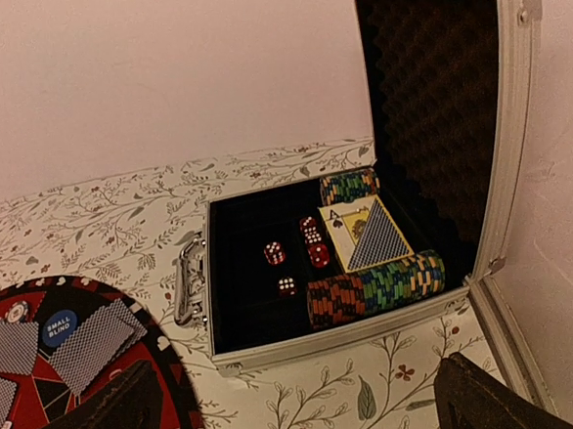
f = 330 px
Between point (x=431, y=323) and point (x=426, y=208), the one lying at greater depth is point (x=426, y=208).
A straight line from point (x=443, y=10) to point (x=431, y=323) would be 231 millimeters long.
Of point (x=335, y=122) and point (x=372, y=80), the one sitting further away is point (x=335, y=122).
